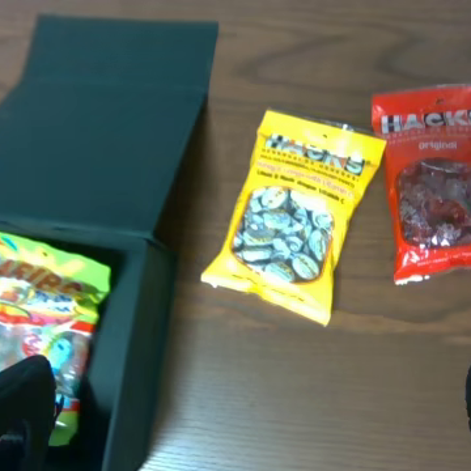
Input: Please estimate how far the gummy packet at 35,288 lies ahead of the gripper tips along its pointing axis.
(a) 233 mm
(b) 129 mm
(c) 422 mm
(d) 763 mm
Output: (a)
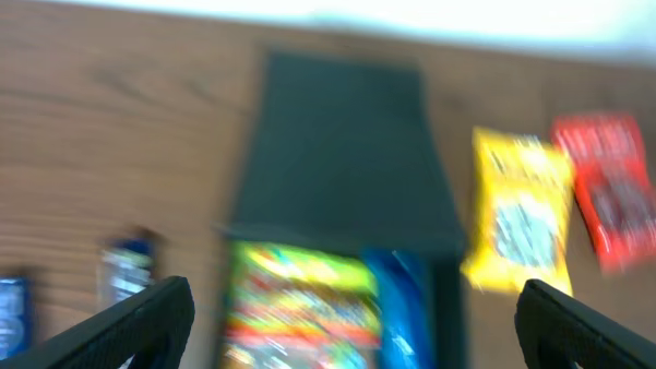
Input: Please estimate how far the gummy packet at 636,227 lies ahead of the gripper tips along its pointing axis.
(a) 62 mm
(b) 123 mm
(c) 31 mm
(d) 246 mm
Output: (d)
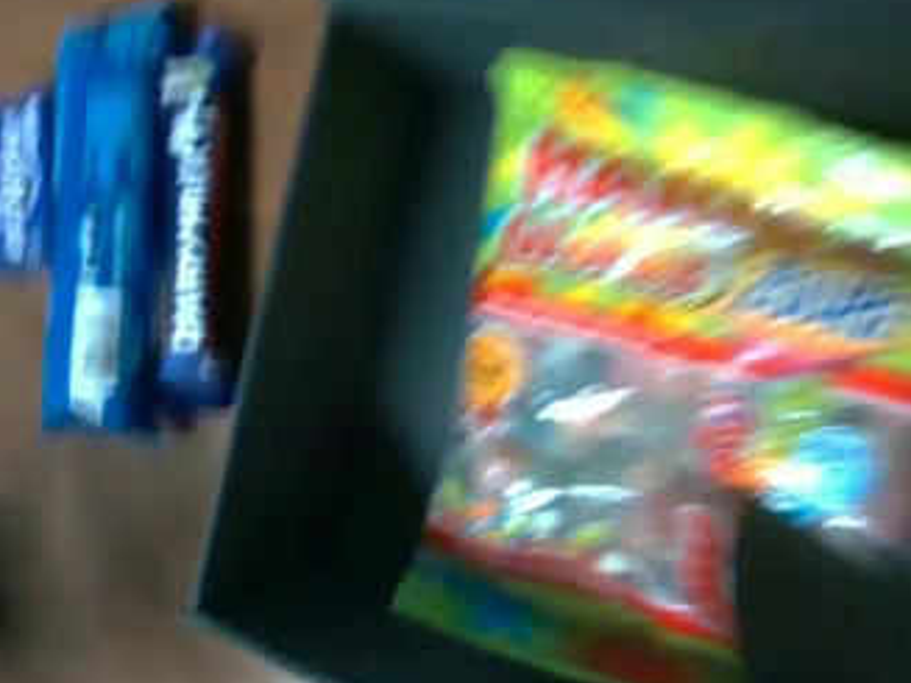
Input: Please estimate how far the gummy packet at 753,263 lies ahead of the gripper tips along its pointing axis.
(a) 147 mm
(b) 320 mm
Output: (a)
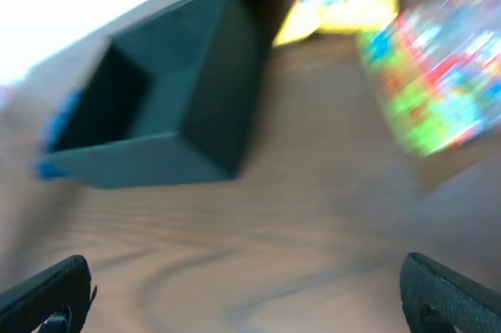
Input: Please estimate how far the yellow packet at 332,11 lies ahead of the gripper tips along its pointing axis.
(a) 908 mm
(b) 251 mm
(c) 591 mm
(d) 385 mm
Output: (b)
